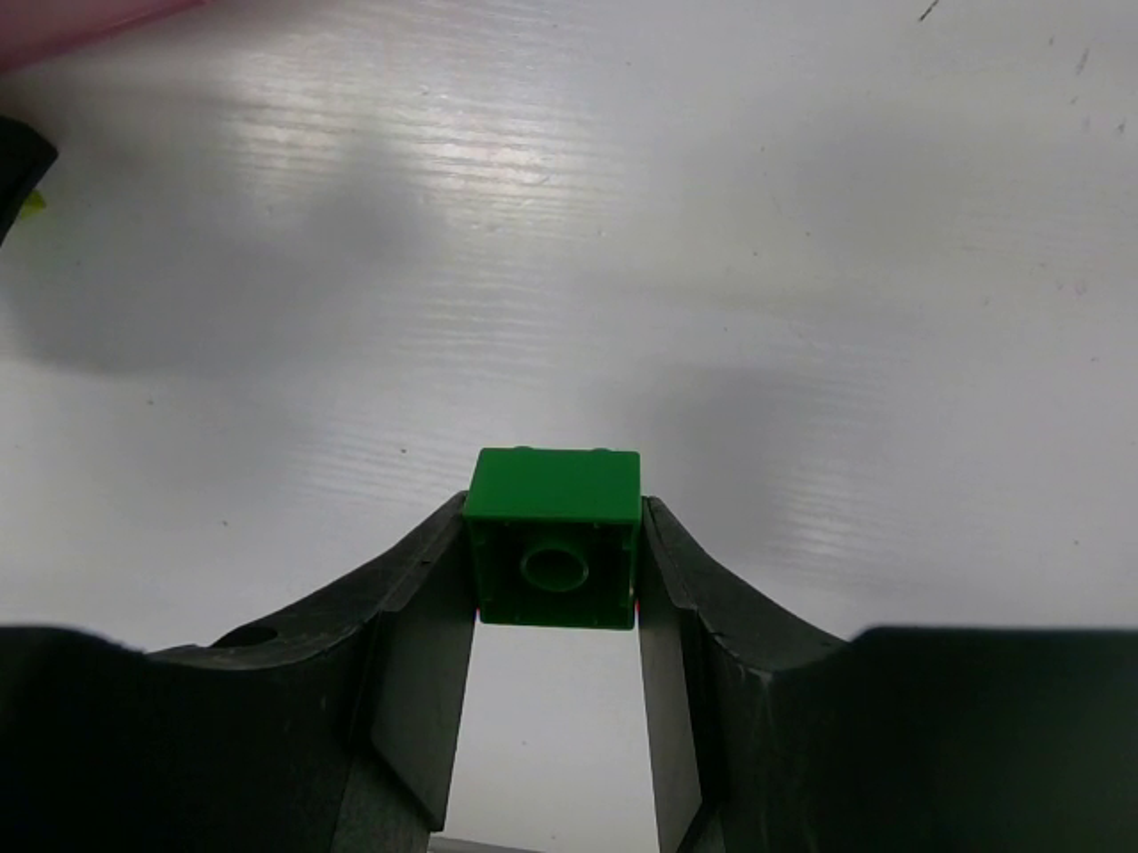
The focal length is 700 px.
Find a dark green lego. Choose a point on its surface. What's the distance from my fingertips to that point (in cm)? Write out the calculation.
Where the fingertips would meet: at (557, 511), depth ≈ 14.9 cm
Dark green lego: at (552, 516), depth ≈ 12.2 cm
Forward = object depth - fingertip depth = 12.2 - 14.9 = -2.7 cm
Right of the fingertips ≈ 0.0 cm
Down from the fingertips ≈ -0.3 cm
Distance = √(forward² + right² + down²) = √((-2.7)² + 0.0² + (-0.3)²) = 2.7 cm
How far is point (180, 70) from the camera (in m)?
0.215
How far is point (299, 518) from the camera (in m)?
0.262
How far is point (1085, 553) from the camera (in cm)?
24.6
